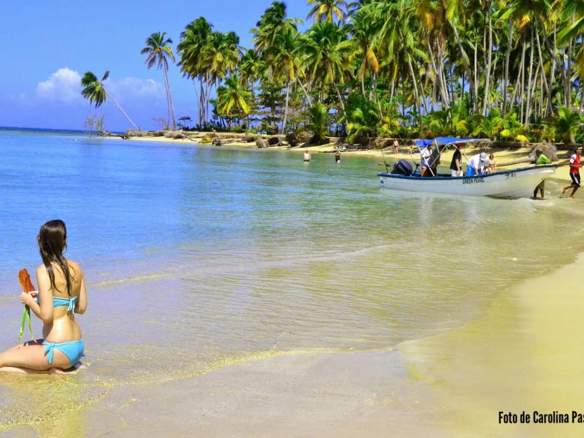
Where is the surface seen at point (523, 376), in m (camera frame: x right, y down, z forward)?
(1.78, 1.22, 5.25)

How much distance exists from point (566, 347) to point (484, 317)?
4.65 feet

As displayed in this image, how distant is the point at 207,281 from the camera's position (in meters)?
9.56

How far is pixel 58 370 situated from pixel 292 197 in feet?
60.1

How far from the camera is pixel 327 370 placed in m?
5.56

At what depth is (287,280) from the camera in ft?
31.7

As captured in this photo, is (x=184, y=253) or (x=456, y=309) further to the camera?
(x=184, y=253)

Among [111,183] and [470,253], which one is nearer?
[470,253]

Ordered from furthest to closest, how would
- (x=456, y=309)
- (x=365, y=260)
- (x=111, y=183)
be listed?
(x=111, y=183)
(x=365, y=260)
(x=456, y=309)

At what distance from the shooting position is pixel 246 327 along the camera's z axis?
7.10 meters

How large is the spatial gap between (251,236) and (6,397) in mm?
9613

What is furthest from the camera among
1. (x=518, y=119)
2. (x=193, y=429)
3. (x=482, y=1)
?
(x=518, y=119)

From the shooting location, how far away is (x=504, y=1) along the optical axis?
150ft

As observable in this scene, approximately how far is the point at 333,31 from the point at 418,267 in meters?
55.4

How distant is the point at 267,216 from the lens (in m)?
18.1

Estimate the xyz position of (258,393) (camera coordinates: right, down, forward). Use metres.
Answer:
(-0.24, 1.28, 4.99)

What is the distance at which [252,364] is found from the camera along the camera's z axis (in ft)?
19.0

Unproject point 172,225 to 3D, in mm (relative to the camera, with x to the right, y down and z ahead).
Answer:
(-2837, 165, 16177)

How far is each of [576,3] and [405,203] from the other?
1581 cm

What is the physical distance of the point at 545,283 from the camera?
917 cm

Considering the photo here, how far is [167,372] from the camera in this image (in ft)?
18.3

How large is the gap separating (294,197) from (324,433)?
19503 mm

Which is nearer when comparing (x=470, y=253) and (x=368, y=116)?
(x=470, y=253)
